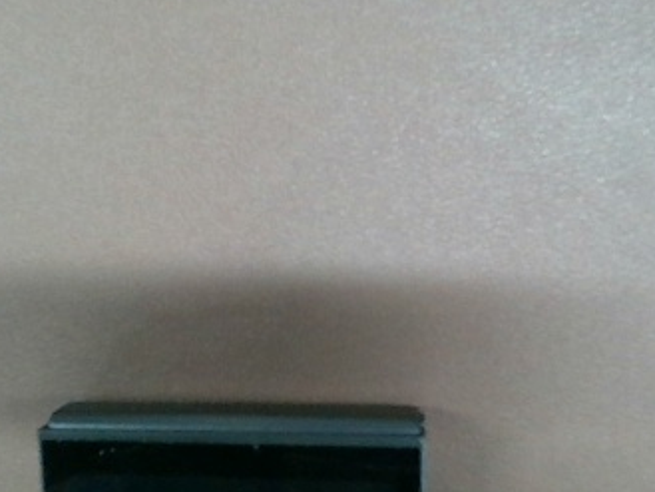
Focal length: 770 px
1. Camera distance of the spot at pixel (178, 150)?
Its depth is about 155 mm.
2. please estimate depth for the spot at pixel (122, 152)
About 157 mm.
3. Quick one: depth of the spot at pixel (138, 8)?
Its depth is about 156 mm.
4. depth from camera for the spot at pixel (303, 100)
Its depth is about 152 mm.
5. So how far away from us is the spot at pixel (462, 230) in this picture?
149 mm from the camera.
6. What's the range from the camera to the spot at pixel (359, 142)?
About 151 mm from the camera.
